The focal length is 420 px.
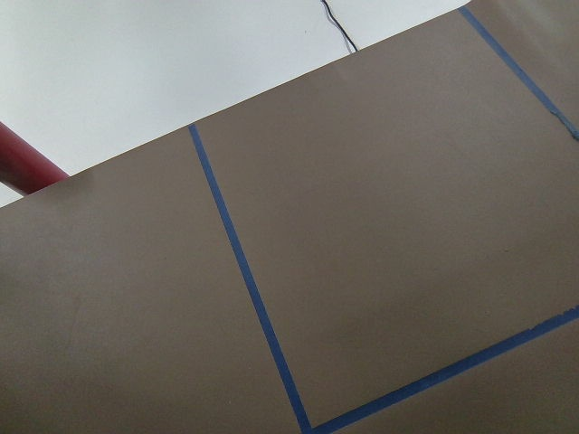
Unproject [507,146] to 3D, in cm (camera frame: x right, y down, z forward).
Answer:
(24.9, -8.4, 48.0)

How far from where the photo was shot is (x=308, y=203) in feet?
1.606

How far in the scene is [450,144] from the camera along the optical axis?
49.2 centimetres

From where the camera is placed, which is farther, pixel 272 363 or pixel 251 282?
pixel 251 282

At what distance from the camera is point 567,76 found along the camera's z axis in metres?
0.505

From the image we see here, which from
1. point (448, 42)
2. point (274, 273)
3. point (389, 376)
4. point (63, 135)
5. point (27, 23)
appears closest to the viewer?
point (389, 376)

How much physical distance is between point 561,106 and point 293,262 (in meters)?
0.363

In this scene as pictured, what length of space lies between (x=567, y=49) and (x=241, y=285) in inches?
19.45

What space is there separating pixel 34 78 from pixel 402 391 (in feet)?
2.758

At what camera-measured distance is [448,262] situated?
1.437ft

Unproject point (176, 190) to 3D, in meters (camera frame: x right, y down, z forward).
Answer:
(-0.141, -0.036, 0.525)

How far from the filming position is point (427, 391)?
15.45 inches

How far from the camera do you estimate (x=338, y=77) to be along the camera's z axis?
0.557m

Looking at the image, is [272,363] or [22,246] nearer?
[272,363]

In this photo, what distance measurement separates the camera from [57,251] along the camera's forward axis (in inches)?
20.27

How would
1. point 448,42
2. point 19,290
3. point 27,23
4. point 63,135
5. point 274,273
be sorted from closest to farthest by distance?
point 274,273 < point 19,290 < point 448,42 < point 63,135 < point 27,23

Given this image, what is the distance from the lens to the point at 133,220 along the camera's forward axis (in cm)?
51.7

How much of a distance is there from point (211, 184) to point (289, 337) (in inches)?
8.29

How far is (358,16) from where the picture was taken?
0.734 metres

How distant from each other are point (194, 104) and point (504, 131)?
0.480 meters

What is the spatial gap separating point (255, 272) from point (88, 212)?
0.774 feet

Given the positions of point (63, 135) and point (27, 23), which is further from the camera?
point (27, 23)

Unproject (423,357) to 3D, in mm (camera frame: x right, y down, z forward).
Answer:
(129, 133, 405)
